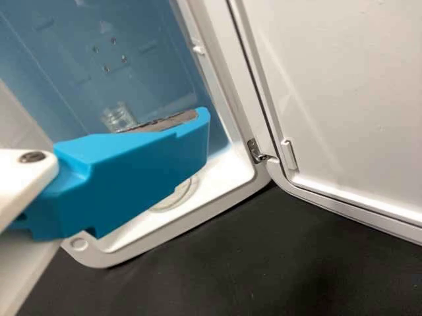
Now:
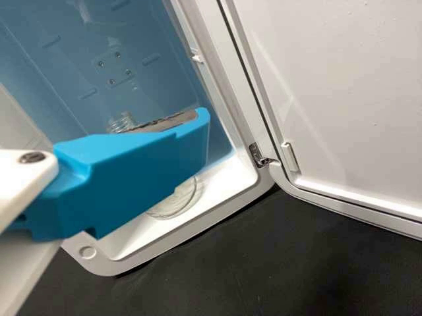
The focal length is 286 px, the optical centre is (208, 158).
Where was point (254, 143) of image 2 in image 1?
[253, 139]
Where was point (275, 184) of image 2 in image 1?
[271, 180]
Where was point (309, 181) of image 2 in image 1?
[307, 179]
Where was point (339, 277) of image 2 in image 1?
[333, 275]
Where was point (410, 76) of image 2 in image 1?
[417, 79]
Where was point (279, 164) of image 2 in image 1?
[277, 161]
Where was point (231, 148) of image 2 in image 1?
[228, 142]
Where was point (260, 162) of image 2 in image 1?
[258, 158]
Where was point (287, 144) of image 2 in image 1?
[287, 142]
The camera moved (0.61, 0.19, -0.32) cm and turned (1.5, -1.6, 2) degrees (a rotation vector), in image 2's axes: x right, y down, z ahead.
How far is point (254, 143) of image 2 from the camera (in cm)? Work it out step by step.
Match in image 1: (253, 139)
Lens distortion: small
Without the rotation = (253, 139) rotated by (-1.5, 1.6, -2) degrees = (261, 145)
Parallax in x = 261 - 254 = 7 px, too small to triangulate
Depth ≈ 33.2 cm
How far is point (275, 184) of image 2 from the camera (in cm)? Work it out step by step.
Match in image 1: (271, 180)
Lens distortion: small
Without the rotation = (271, 180) rotated by (-1.5, 1.6, -2) degrees = (280, 185)
Parallax in x = 280 - 275 = 5 px, too small to triangulate
Depth ≈ 37.3 cm
